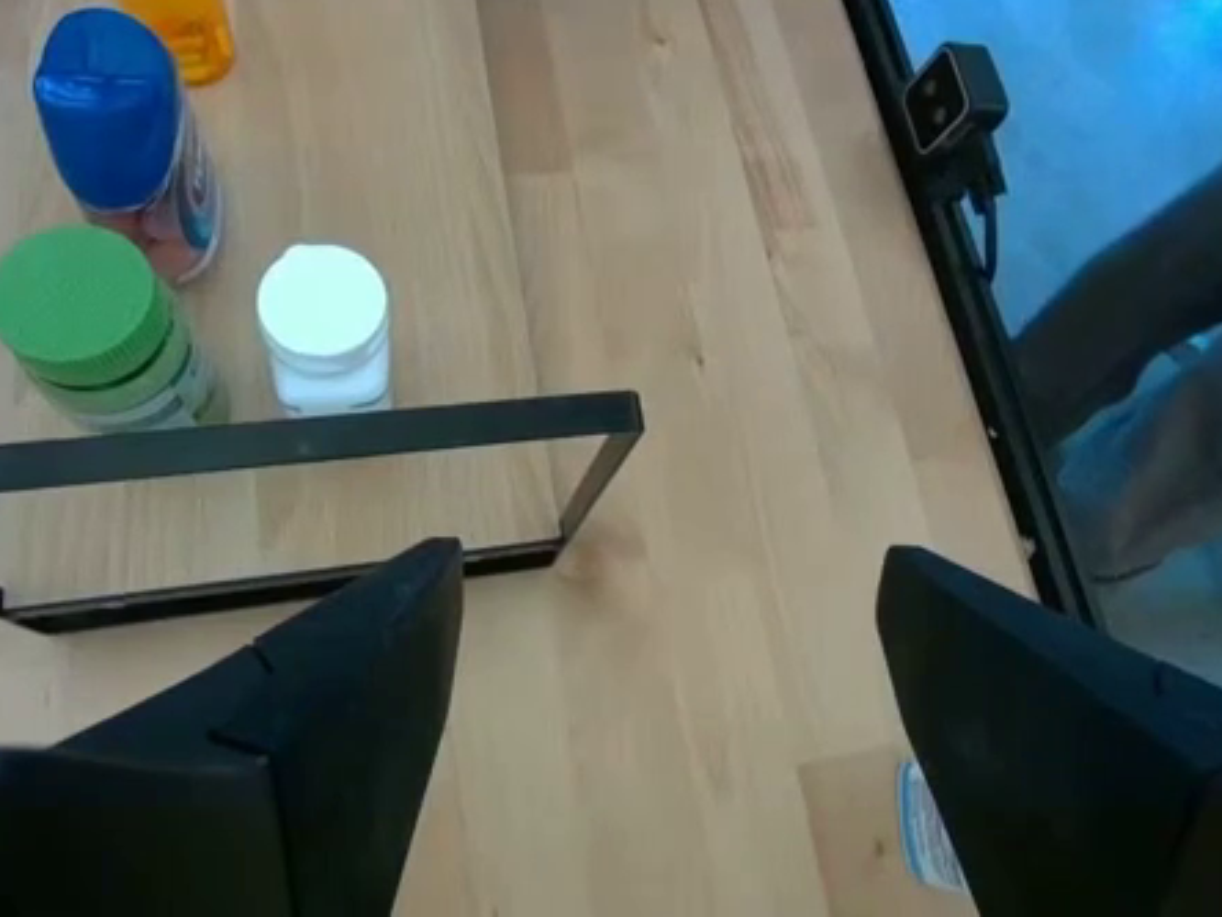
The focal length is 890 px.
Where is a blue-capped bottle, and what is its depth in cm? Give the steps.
Location: (111, 106)
Opposite edges: (75, 11), (179, 284)
Size in pixels = sqrt((179 - 75)^2 + (284 - 11)^2) = 292 px
Real size: about 9.7 cm
Distance from the camera = focal length * real size / size in pixels = 890 * 9.7 / 292 = 29.6 cm
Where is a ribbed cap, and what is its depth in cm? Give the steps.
Location: (81, 309)
Opposite edges: (17, 244), (139, 367)
Size in pixels = sqrt((139 - 17)^2 + (367 - 244)^2) = 173 px
Real size: about 4.8 cm
Distance from the camera = focal length * real size / size in pixels = 890 * 4.8 / 173 = 24.7 cm
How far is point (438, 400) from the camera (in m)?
0.36
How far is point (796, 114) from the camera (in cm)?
51.0
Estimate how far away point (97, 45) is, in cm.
28.0
